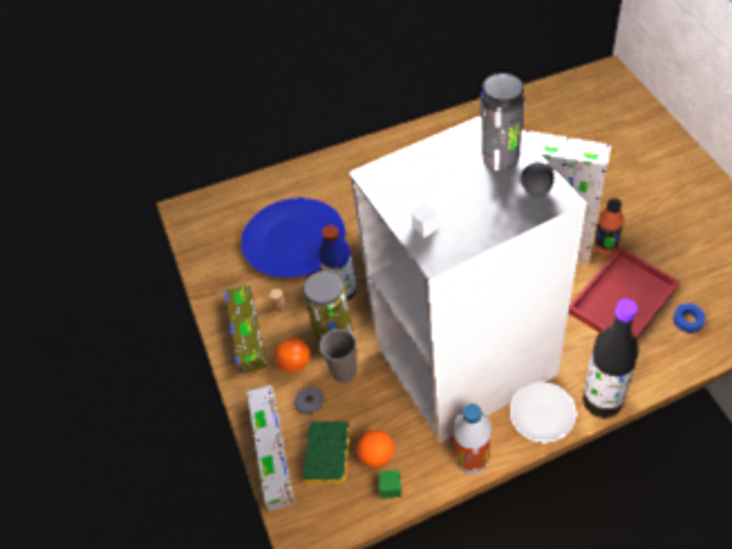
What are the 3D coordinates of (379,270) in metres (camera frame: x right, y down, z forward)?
(0.023, -0.008, 1.424)

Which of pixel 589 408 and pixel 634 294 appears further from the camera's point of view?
pixel 634 294

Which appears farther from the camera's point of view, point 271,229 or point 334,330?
point 271,229

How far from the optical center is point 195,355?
8.209 feet

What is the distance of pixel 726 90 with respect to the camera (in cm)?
170.5

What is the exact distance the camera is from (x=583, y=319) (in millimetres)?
1602

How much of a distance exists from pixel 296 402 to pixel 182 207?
57.8cm

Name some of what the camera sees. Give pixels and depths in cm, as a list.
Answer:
- box (269, 449): 147.9 cm
- sponge (327, 453): 147.6 cm
- jar (325, 303): 152.1 cm

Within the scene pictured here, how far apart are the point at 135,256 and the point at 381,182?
1701mm

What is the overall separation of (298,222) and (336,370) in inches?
16.43

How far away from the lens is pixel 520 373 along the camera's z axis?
1.456 m

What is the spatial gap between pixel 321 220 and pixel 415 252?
28.06 inches

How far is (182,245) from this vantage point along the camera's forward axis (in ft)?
6.003

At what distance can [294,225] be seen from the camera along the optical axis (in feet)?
6.004

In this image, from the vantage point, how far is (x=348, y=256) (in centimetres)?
160.8

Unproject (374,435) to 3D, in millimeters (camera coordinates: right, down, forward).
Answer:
(17, 277, 1452)

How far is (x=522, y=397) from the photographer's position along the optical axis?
4.945ft
